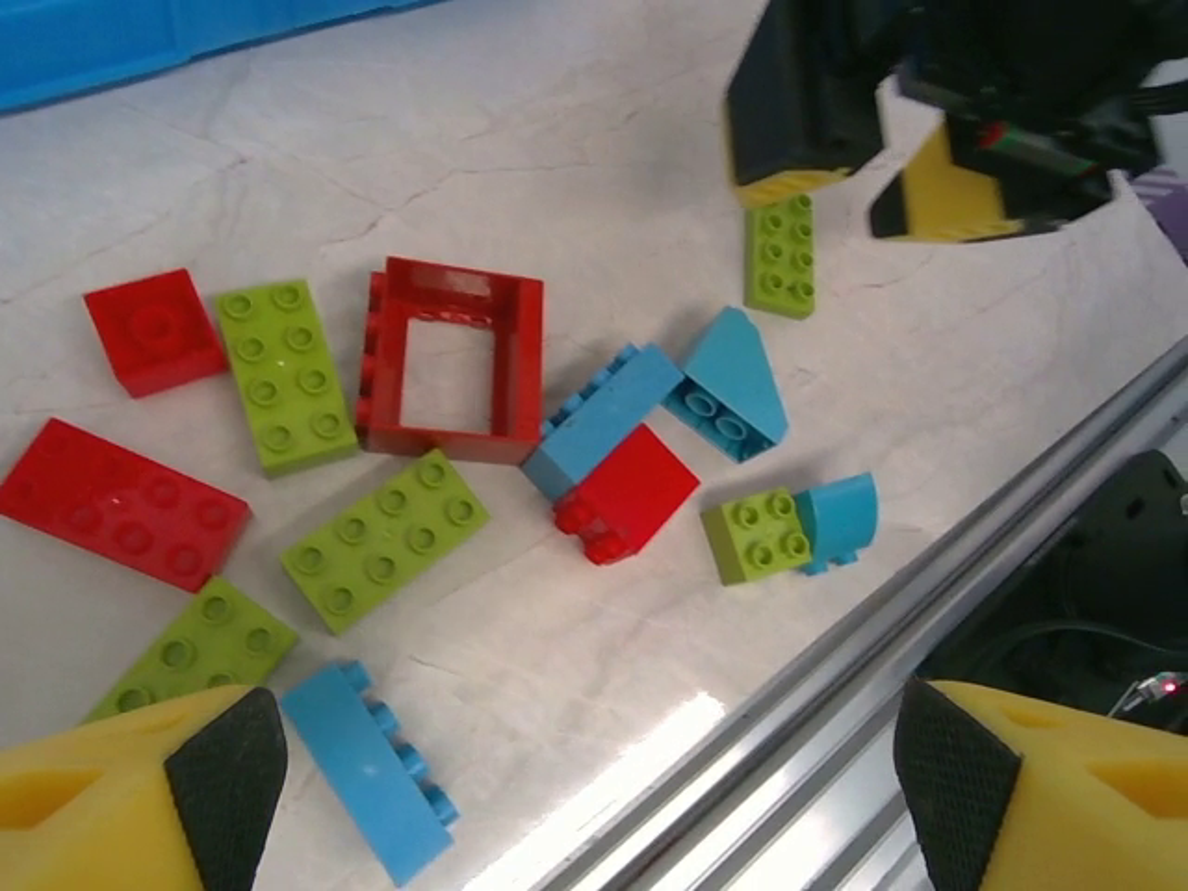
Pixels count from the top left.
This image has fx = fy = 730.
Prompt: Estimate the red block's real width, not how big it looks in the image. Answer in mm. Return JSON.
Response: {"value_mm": 31}

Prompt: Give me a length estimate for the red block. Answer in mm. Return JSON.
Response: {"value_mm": 47}

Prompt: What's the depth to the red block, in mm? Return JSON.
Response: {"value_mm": 258}

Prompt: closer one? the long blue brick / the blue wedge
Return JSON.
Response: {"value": "long blue brick"}

